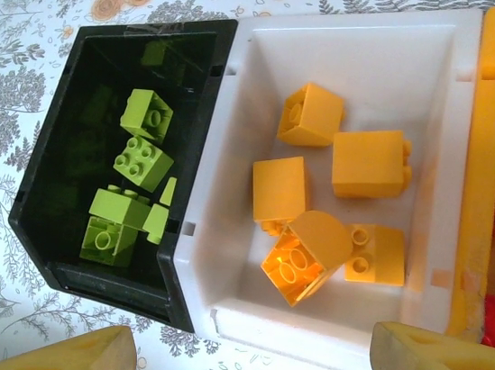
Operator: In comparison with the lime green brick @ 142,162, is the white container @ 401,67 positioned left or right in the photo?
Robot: right
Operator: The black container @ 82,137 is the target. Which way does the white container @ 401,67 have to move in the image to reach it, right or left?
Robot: left
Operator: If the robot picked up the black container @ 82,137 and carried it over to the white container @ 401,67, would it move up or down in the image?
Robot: up
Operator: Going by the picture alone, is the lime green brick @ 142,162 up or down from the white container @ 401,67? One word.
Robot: down
